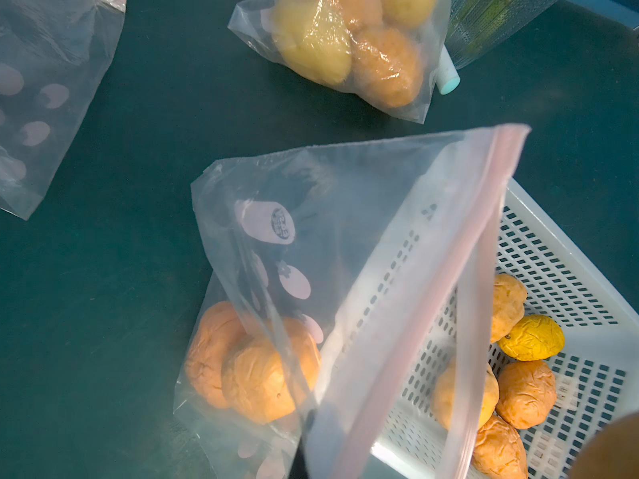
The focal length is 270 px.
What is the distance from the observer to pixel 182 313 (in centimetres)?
25.9

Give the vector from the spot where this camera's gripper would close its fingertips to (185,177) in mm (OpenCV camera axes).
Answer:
(-134, -112, 179)

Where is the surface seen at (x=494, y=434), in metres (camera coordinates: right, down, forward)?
(0.199, 0.208, 0.289)

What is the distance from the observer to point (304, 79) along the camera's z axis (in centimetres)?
31.5

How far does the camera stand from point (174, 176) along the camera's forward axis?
0.881ft

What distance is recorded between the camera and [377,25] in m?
0.27

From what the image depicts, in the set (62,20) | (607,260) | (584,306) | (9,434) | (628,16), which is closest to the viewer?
(9,434)

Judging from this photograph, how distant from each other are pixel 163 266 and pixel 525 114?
52.5cm

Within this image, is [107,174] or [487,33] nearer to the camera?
[107,174]

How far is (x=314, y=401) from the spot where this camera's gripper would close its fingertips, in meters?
0.11

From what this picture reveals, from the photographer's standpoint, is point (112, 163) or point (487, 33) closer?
point (112, 163)

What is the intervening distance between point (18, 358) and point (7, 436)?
6.0cm

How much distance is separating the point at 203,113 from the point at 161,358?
23.0 cm

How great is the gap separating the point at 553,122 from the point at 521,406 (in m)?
0.40

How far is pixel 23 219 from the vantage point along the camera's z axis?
0.23 m

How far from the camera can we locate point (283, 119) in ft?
1.00

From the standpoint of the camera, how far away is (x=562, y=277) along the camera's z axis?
0.952 ft

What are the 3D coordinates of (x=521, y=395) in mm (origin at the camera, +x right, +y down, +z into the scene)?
(240, 174, 304)

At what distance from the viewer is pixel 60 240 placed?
0.24m

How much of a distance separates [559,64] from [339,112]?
397 millimetres

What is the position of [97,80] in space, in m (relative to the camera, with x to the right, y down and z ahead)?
(-0.205, -0.137, 0.258)

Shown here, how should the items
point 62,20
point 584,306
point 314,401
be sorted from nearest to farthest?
point 314,401
point 62,20
point 584,306

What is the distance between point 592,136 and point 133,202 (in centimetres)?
66.9

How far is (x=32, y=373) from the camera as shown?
0.733ft

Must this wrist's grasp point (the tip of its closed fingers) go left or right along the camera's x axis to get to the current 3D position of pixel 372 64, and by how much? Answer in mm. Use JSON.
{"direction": "right", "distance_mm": 51}

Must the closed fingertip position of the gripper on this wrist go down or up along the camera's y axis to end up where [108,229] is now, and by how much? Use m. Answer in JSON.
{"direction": "up", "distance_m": 0.064}
